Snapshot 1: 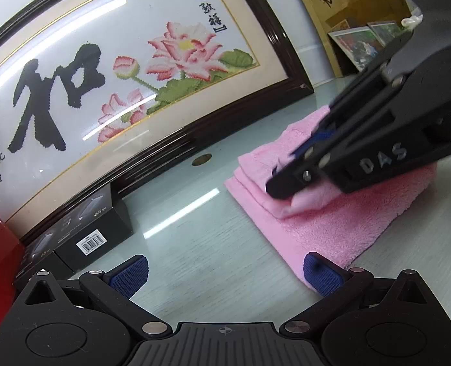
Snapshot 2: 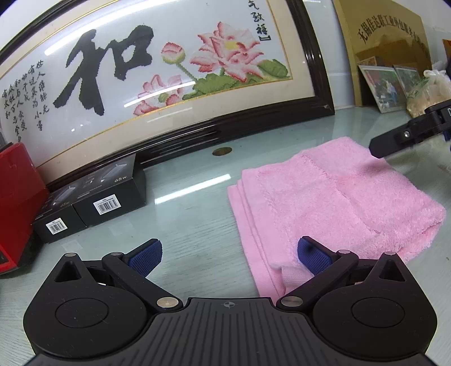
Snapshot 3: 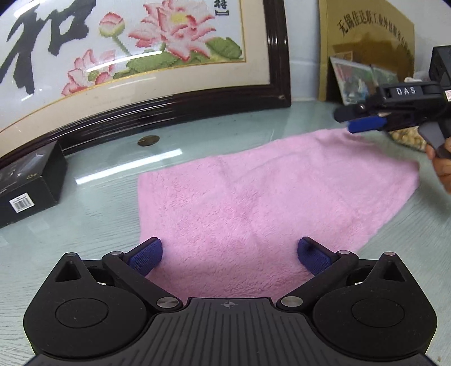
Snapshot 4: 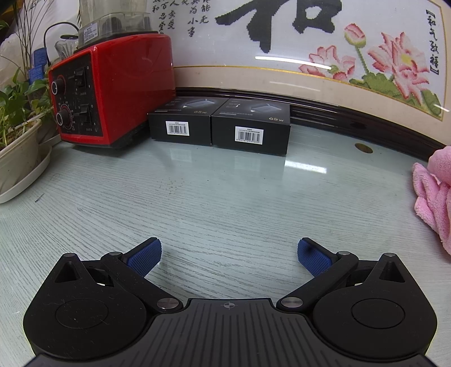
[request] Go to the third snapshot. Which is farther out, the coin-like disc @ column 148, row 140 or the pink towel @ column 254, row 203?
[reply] The coin-like disc.
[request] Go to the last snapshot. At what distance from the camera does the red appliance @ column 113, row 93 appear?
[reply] 221 millimetres.
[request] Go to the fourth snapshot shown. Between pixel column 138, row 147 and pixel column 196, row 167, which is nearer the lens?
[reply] Pixel column 196, row 167.
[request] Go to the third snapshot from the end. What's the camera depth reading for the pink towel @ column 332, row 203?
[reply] 163 millimetres.
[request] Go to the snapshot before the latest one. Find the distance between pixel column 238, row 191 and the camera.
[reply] 192 millimetres.
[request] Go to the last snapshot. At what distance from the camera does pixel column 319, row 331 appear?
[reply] 45 millimetres.
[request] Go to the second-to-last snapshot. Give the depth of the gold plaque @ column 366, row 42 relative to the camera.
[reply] 383 millimetres.
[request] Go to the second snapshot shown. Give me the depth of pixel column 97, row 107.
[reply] 323 millimetres.
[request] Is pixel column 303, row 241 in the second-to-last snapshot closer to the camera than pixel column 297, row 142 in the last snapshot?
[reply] Yes.
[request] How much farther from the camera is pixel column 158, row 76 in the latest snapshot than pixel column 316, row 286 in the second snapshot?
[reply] 229 millimetres.
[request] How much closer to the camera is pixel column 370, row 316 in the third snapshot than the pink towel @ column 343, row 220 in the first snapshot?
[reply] 122 millimetres.
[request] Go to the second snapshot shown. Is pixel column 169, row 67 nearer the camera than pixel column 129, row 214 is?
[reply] No.
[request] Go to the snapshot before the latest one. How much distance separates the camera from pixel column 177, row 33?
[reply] 264 millimetres.
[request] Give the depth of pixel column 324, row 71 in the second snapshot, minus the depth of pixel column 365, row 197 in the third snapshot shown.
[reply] 194 millimetres.
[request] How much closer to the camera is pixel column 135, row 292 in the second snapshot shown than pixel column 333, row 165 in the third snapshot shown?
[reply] 159 millimetres.
